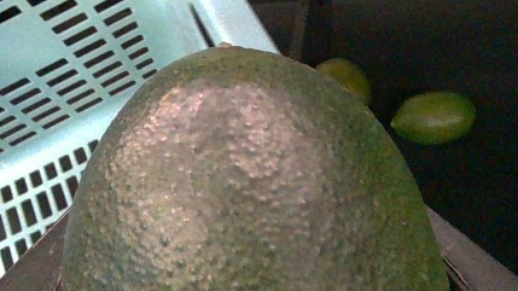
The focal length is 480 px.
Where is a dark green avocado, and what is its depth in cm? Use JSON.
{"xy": [250, 231], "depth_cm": 5.9}
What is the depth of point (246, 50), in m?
0.077
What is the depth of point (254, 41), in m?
0.195
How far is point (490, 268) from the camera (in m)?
0.071
